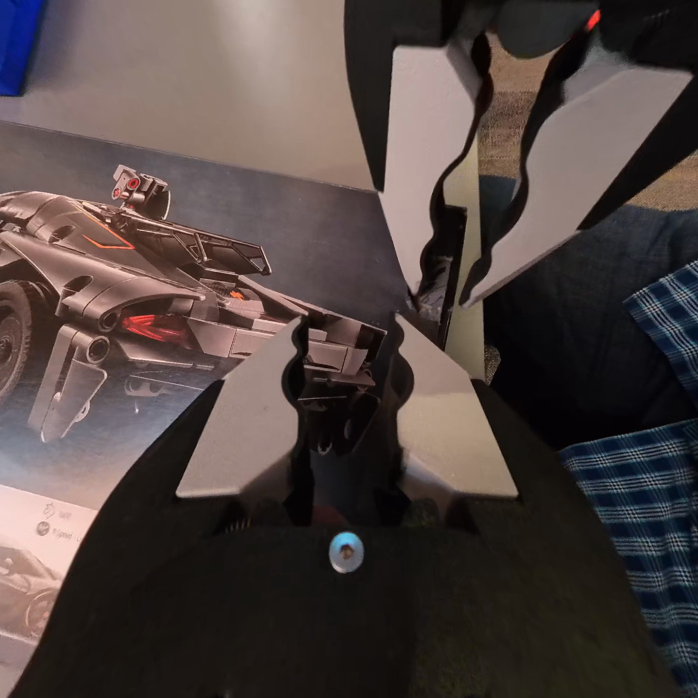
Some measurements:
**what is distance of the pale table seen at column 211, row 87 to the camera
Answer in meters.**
About 0.250 m.

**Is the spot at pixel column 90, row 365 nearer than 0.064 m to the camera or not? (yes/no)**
No.

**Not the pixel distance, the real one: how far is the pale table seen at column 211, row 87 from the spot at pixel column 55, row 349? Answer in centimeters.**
About 24.6 cm.

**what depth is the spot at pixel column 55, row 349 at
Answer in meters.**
About 0.153 m.

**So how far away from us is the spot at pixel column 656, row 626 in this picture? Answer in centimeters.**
About 19.1 cm.

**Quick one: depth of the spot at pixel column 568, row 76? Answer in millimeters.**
About 75 mm.

